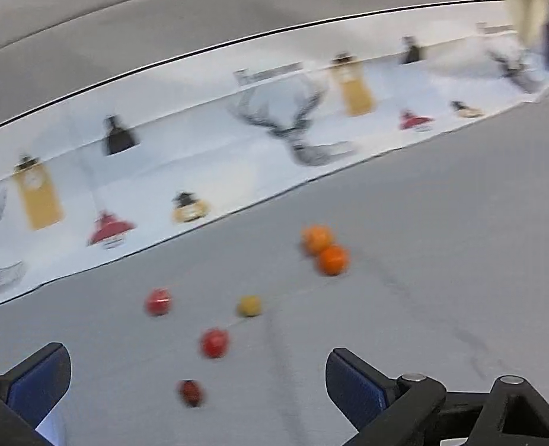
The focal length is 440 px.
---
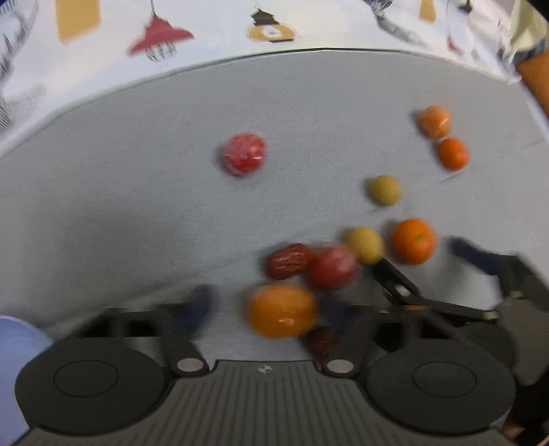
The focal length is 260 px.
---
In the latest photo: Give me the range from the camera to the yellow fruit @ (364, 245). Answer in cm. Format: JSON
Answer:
{"value_cm": 17.4}
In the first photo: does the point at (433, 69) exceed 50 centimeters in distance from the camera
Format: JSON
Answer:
{"value": true}
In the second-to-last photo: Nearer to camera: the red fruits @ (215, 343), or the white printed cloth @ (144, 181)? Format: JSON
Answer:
{"value": "red fruits"}
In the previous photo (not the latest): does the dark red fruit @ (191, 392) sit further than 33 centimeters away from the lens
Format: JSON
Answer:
{"value": true}
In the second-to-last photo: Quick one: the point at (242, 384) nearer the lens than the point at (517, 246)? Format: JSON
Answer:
{"value": true}
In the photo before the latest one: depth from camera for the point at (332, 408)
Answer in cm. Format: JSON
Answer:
{"value_cm": 41.1}
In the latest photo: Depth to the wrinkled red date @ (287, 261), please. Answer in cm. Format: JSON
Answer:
{"value_cm": 16.3}
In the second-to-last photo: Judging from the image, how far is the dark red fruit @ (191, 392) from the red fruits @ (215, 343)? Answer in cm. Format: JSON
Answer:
{"value_cm": 6.6}
